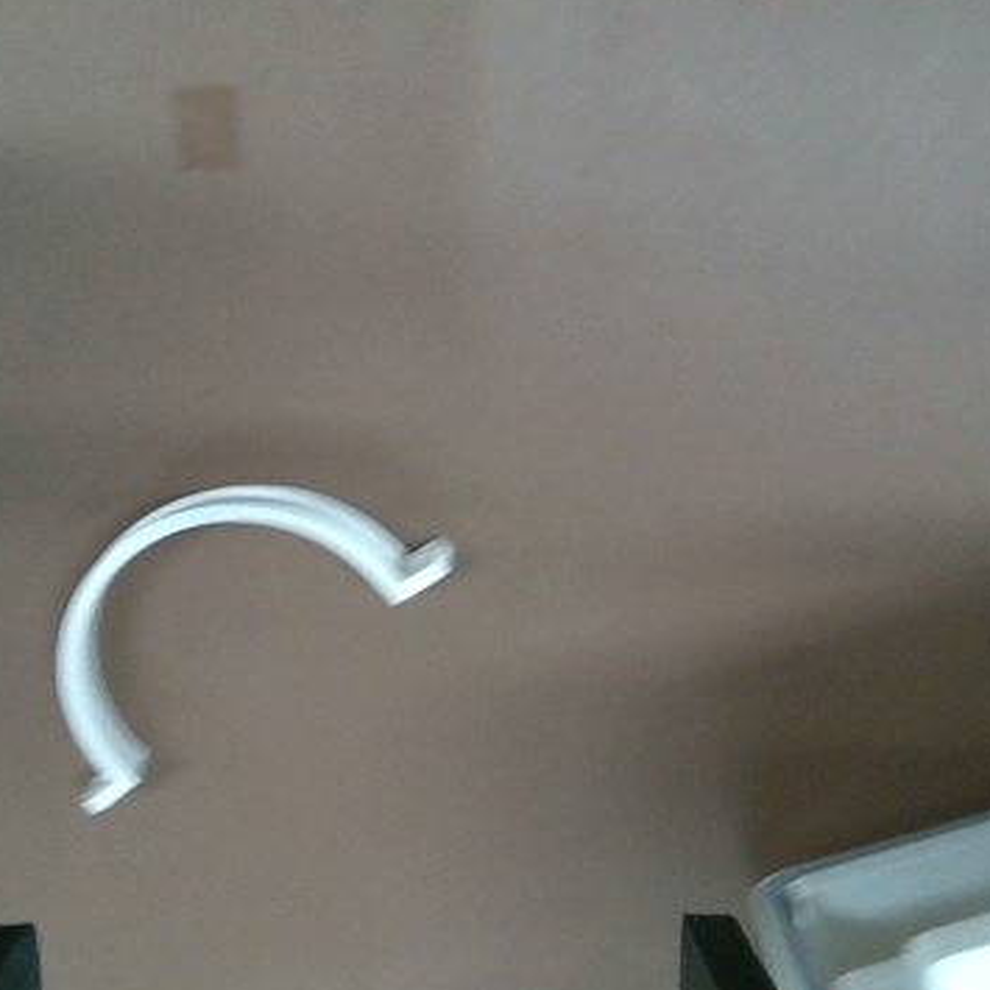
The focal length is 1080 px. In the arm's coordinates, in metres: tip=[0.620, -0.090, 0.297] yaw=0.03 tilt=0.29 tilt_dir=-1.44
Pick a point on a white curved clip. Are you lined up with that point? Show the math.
White curved clip: pixel (344, 531)
Where the gripper would land: (385, 411)
Error right in the image ≈ -0.018 m
Error up in the image ≈ -0.048 m
Image right, in the arm's axes = (cos(yaw), sin(yaw)) = (cos(0.03), sin(0.03)) = (1.000, 0.030)
Image up, in the arm's axes = (-sin(yaw), cos(yaw)) = (-0.030, 1.000)
Move = error right × image right + error up × image up = -0.018 × (1.000, 0.030) + (-0.048) × (-0.030, 1.000) = (-0.017, -0.049) m
Target = tip + move = (0.620, -0.090) + (-0.017, -0.049) = (0.603, -0.139) m
Length of the move = √((-0.017)² + (-0.049)²) = 0.052 m
Lined up (within 0.02 m)? 0.052 ≥ 0.02, so no
